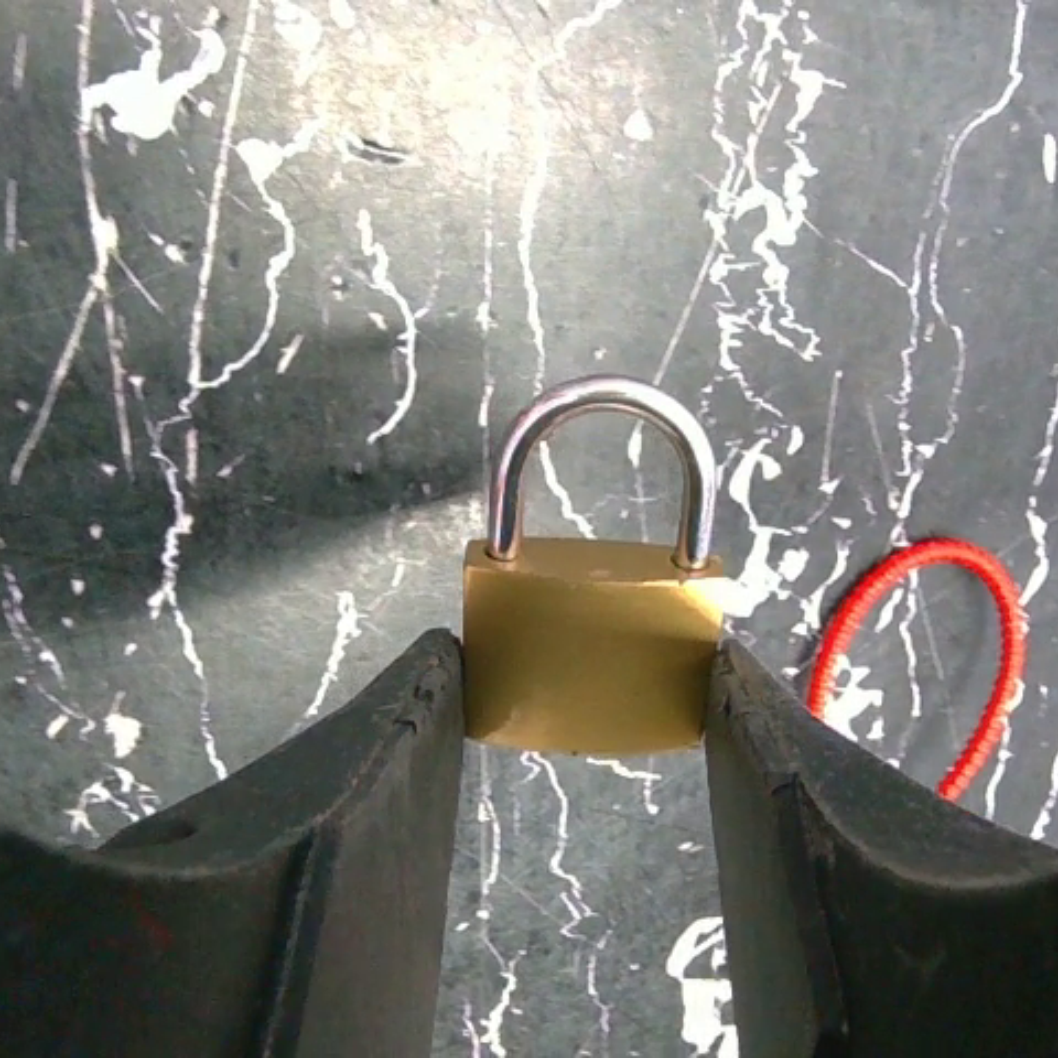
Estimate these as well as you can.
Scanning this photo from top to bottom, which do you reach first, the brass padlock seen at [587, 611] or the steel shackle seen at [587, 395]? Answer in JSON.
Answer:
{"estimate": "the steel shackle"}
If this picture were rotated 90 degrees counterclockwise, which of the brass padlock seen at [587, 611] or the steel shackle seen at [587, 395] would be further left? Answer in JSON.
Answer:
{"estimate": "the steel shackle"}
